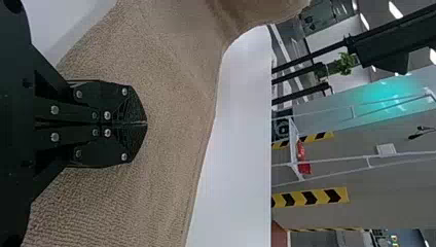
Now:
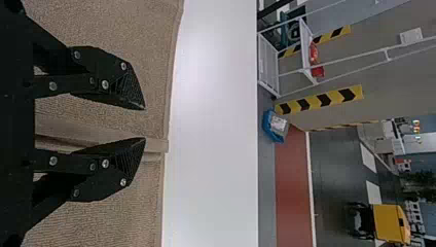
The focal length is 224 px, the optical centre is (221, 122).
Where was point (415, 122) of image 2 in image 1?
[393, 238]
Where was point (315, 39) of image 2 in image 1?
[301, 138]
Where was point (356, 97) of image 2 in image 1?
[341, 199]
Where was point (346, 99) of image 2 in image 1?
[331, 200]
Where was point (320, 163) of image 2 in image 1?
out of view
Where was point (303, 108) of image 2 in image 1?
[288, 204]
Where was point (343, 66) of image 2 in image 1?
[328, 167]
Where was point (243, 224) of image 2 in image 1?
out of view
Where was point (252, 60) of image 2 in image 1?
[268, 139]
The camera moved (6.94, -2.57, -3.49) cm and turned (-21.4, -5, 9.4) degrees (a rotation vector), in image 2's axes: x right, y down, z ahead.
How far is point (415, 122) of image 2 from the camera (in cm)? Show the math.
Match in image 1: (393, 238)
Lens distortion: small
Corrected for the turn = (393, 238) rotated by (21.4, 5, -9.4) degrees = (418, 121)
Disparity in x = 418 − 415 = 3 px, too small to triangulate
Depth by eye ≈ 976.4 cm
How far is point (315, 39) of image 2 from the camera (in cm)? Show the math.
Match in image 1: (301, 138)
Lens distortion: small
Corrected for the turn = (301, 138) rotated by (21.4, 5, -9.4) degrees = (324, 35)
Disparity in x = 324 − 315 = 9 px, too small to triangulate
Depth by eye ≈ 223.5 cm
